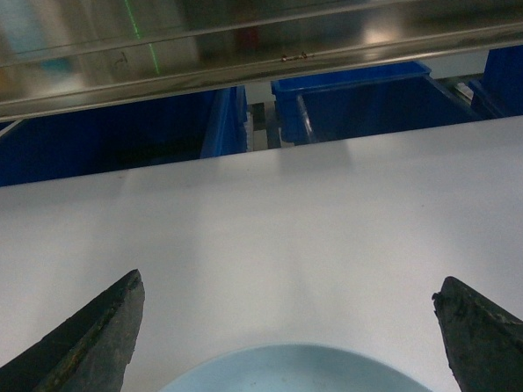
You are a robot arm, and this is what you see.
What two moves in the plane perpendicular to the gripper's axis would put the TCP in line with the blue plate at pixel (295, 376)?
Go 9 mm to the right and 81 mm down.
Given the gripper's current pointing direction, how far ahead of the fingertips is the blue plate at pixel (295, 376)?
25 mm from the fingertips.
